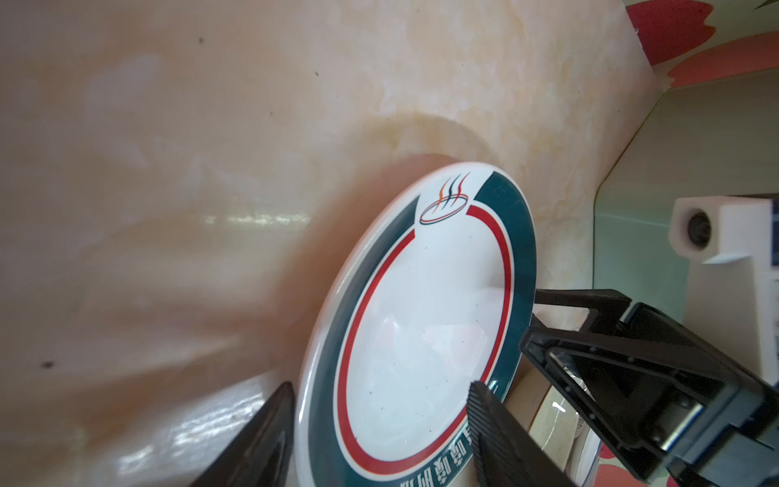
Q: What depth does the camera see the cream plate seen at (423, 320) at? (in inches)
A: 5.7 in
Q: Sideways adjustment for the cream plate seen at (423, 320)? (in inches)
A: Right 0.9 in
